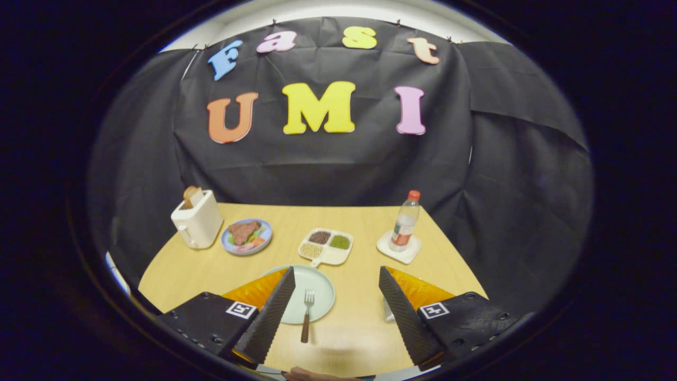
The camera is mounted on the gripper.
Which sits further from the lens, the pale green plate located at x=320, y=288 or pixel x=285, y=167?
Pixel x=285, y=167.
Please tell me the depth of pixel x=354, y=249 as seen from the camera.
50.7 centimetres.
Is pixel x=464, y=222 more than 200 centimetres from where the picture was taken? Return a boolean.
False
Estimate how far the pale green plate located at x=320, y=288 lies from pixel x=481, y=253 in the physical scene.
95.8 centimetres.
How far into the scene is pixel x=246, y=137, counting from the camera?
70.5 centimetres.
